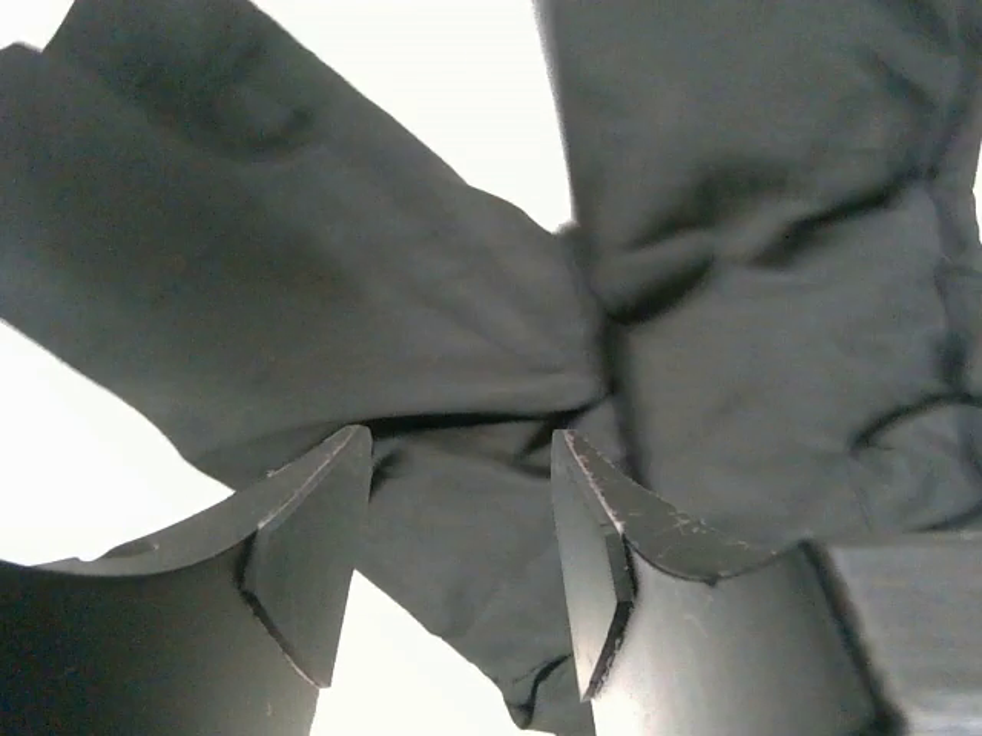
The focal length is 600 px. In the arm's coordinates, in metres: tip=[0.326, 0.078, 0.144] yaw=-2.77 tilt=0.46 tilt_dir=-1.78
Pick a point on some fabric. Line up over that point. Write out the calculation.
Fabric: at (233, 241)
Going straight down, the gripper lands at: (389, 268)
Offset right in the picture: about -0.061 m
Offset up in the picture: about 0.017 m
Picture right, in the arm's axes = (cos(yaw), sin(yaw)) = (cos(-2.77), sin(-2.77)) = (-0.932, -0.363)
Picture up, in the arm's axes = (-sin(yaw), cos(yaw)) = (0.363, -0.932)
Move = offset right * picture right + offset up * picture up = -0.061 * (-0.932, -0.363) + 0.017 * (0.363, -0.932) = (0.063, 0.006) m
Goal = tip + move = (0.326, 0.078) + (0.063, 0.006) = (0.389, 0.084) m
Length of the move = sqrt(0.063^2 + 0.006^2) = 0.063 m
Already lined up (within 0.02 m)? 0.063 >= 0.02, so no
